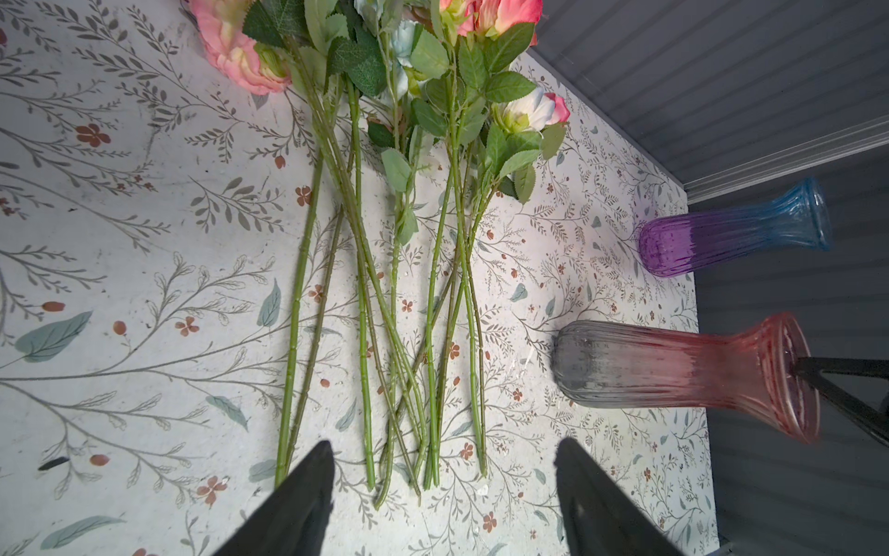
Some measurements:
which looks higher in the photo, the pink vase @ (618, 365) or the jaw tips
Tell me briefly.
In the photo, the pink vase @ (618, 365) appears higher than the jaw tips.
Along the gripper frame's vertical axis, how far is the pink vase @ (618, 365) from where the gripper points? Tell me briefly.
Move the gripper 0.122 meters down.
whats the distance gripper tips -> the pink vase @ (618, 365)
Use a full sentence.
The pink vase @ (618, 365) is located 0.276 meters from the end effector's fingertips.
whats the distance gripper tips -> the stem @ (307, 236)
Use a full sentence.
The stem @ (307, 236) is located 0.219 meters from the end effector's fingertips.
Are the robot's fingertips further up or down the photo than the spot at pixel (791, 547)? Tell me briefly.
In the photo, the robot's fingertips appear further up.
